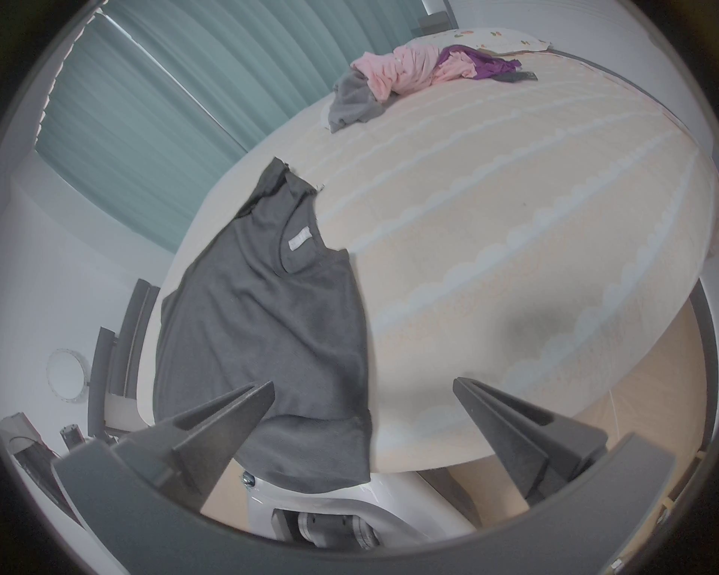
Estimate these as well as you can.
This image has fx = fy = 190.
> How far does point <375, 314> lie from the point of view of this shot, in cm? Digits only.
15
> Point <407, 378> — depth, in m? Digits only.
0.12
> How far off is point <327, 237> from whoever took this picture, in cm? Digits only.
21
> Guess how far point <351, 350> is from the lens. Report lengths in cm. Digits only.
14
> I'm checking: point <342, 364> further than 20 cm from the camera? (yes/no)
no
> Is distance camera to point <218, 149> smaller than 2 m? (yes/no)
yes
